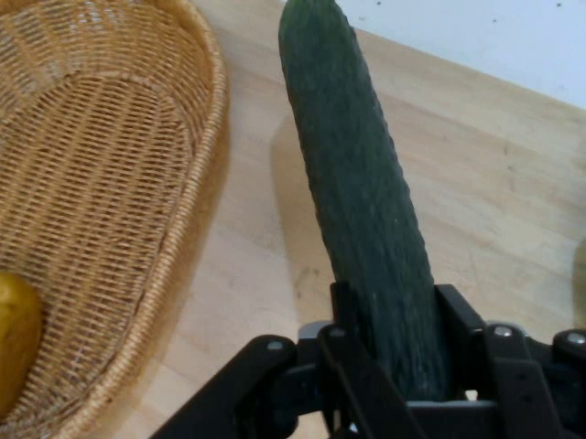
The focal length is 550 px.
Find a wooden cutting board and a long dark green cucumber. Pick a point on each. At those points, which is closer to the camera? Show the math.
Wooden cutting board: at (513, 182), depth ≈ 36.3 cm
Long dark green cucumber: at (356, 191), depth ≈ 18.0 cm
Comparison: 18.0 < 36.3
Closer to the camera: long dark green cucumber
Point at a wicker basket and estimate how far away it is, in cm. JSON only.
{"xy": [101, 165], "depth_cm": 41.4}
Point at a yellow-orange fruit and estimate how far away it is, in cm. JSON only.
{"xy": [14, 337], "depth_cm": 33.4}
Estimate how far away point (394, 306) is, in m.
0.163
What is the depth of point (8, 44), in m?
0.439
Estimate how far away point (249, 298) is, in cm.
35.8
